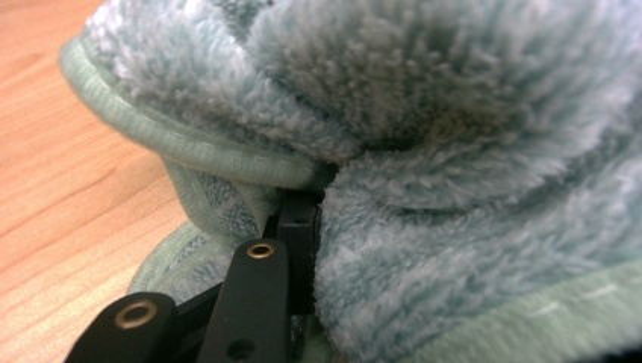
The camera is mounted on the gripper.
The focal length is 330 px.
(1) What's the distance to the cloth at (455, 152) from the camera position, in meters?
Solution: 0.062
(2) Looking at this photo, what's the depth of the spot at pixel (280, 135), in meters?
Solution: 0.079
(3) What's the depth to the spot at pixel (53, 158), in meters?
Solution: 0.132
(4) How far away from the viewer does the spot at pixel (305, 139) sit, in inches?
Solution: 3.1
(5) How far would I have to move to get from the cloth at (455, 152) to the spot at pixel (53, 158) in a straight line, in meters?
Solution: 0.151
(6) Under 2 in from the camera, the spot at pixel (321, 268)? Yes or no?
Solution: no
